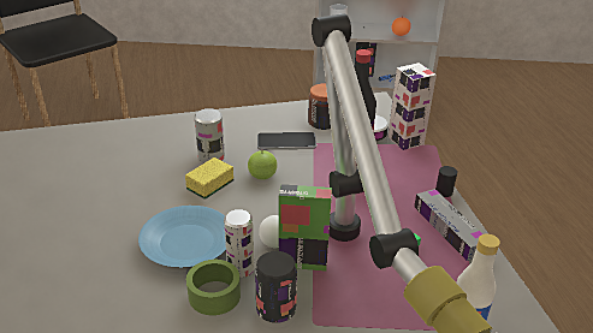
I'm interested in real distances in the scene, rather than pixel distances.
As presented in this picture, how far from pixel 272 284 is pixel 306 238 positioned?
15.2 centimetres

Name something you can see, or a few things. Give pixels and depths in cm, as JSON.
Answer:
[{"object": "can", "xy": [239, 241], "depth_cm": 110.5}, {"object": "box", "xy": [304, 225], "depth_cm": 112.2}, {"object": "jar", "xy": [276, 286], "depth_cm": 101.4}]

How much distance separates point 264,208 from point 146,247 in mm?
279

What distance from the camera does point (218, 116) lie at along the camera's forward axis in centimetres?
143.4

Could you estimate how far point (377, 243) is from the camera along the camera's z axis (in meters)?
0.939

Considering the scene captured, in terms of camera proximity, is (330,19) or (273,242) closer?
(330,19)

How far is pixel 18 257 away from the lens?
47.13 inches

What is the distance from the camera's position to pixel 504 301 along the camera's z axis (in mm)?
1130

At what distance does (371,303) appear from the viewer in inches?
43.95

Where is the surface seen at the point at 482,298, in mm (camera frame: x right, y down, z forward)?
(288, 206, 948)

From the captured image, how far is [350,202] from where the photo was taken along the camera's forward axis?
3.984ft

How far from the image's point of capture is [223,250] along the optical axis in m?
1.193

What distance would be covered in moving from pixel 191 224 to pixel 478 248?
24.25 inches

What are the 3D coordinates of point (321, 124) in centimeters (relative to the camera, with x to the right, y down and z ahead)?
(6.5, -10.8, 160.9)

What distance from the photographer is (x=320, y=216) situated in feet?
3.634

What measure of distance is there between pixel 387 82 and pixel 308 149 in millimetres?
1456
